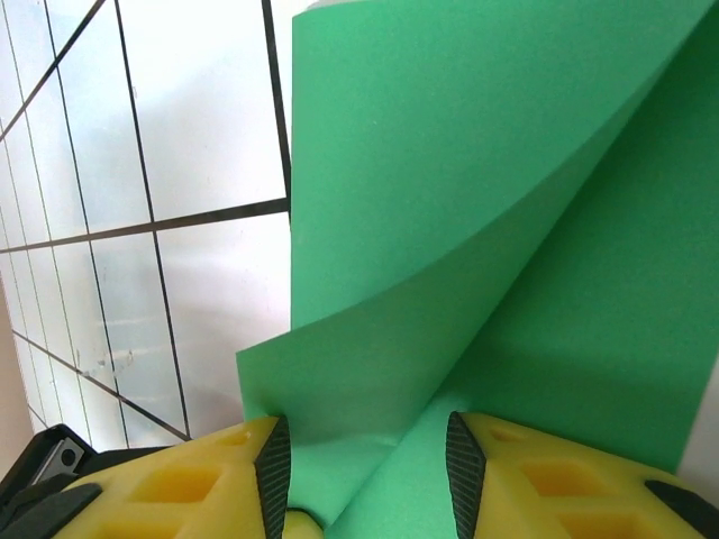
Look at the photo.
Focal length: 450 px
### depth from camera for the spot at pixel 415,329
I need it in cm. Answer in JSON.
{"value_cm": 8.4}

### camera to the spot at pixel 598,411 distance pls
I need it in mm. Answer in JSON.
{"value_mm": 75}

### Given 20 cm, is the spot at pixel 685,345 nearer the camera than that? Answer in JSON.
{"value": true}

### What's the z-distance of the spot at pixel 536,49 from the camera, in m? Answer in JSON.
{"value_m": 0.073}

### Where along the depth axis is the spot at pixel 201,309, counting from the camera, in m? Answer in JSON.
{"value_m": 0.175}

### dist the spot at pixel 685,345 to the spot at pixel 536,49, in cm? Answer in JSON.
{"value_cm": 5.2}

